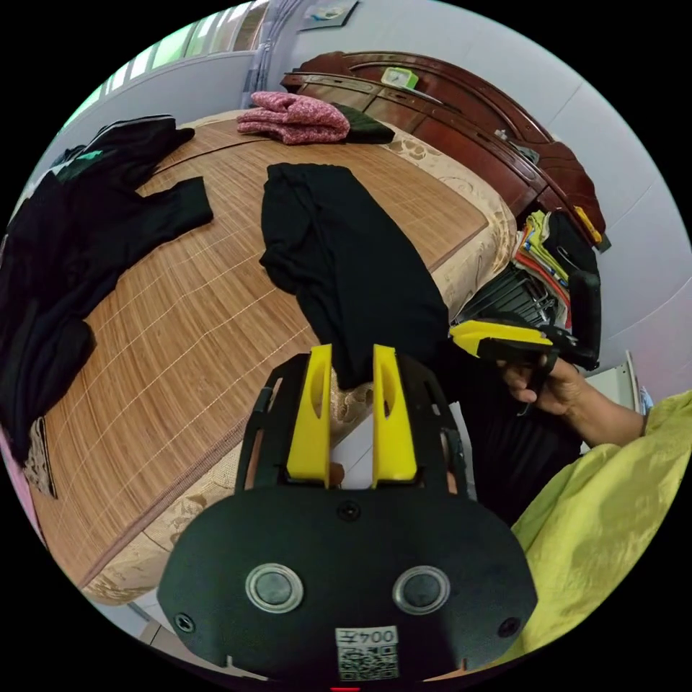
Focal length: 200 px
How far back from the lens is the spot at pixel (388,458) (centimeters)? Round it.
7 centimeters
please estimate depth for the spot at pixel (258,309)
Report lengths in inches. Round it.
10 inches
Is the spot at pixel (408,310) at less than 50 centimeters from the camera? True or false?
True
